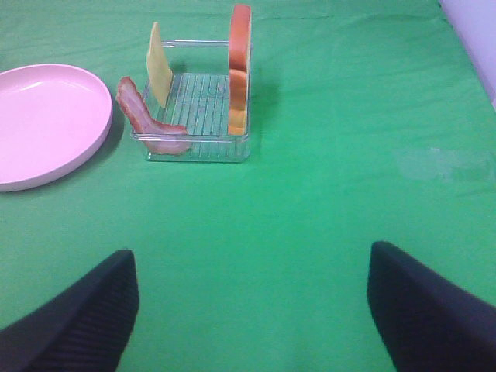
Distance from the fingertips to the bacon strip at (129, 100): 0.355 metres.
